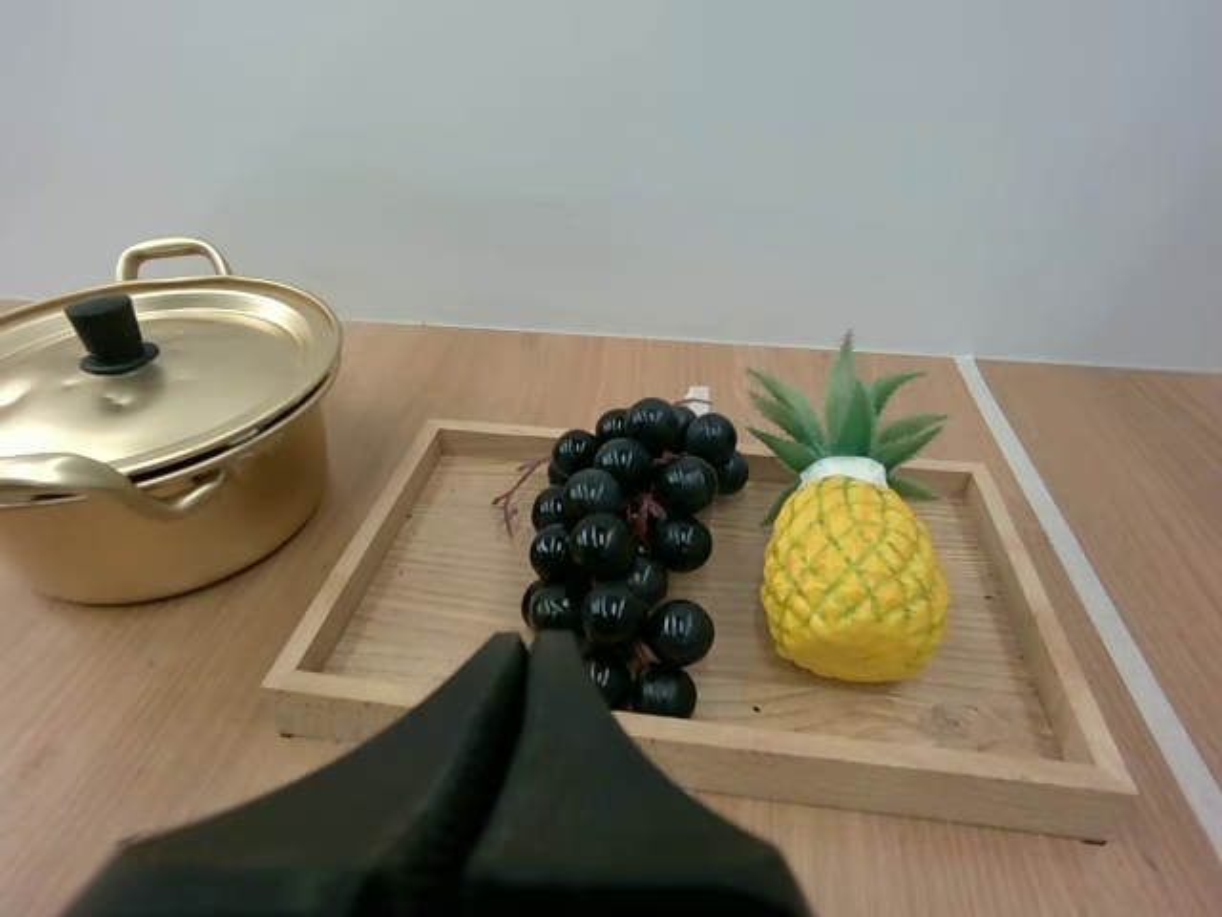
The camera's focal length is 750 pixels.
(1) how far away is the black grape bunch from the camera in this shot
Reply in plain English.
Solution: Somewhere near 10.2 in.
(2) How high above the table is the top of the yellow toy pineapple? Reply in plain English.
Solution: Its top is 2.9 in up.
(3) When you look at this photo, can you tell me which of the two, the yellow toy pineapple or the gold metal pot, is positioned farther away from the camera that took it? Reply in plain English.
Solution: It's the gold metal pot.
